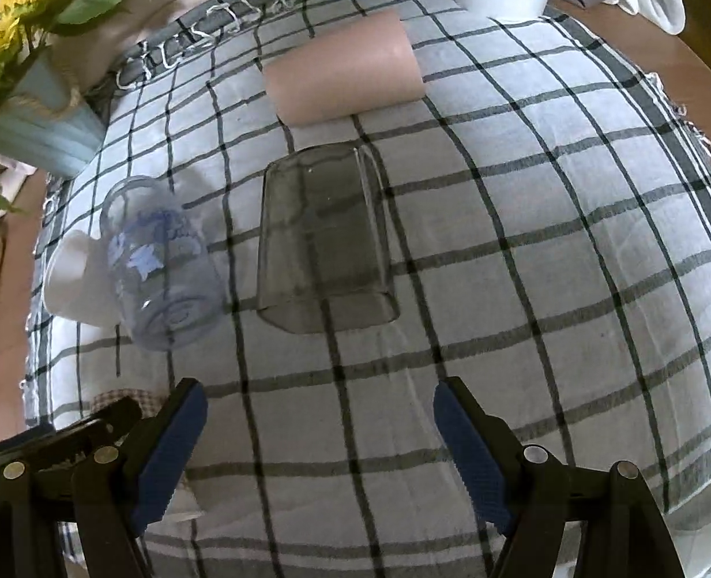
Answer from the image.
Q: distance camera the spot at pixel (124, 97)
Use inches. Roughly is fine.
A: It's roughly 15 inches from the lens.
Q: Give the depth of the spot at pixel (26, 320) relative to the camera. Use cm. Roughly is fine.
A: 30 centimetres, roughly.
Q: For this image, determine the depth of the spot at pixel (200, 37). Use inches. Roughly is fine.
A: About 14 inches.
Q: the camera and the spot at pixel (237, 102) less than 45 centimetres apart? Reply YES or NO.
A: YES
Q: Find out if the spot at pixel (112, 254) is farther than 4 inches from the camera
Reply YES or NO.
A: YES
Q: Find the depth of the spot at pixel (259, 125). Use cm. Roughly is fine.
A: Looks like 28 centimetres.
